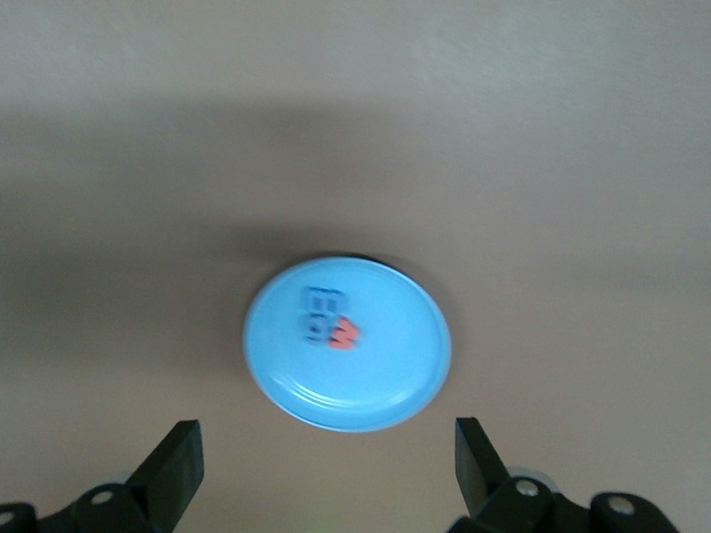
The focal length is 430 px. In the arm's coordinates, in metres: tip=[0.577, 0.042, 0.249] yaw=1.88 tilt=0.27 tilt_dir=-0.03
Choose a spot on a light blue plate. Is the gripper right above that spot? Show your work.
Light blue plate: at (347, 339)
Spot straight below the gripper: (368, 234)
Gap right in the image ≈ -0.019 m
Gap up in the image ≈ -0.106 m
Image right, in the arm's axes = (cos(yaw), sin(yaw)) = (cos(1.88), sin(1.88)) = (-0.304, 0.953)
Image up, in the arm's axes = (-sin(yaw), cos(yaw)) = (-0.953, -0.304)
Move = gap right × image right + gap up × image up = -0.019 × (-0.304, 0.953) + (-0.106) × (-0.953, -0.304) = (0.107, 0.014) m
Goal = tip + move = (0.577, 0.042) + (0.107, 0.014) = (0.684, 0.056) m
Length of the move = √(0.107² + 0.014²) = 0.108 m
Lined up (within 0.02 m)? 0.108 ≥ 0.02, so no
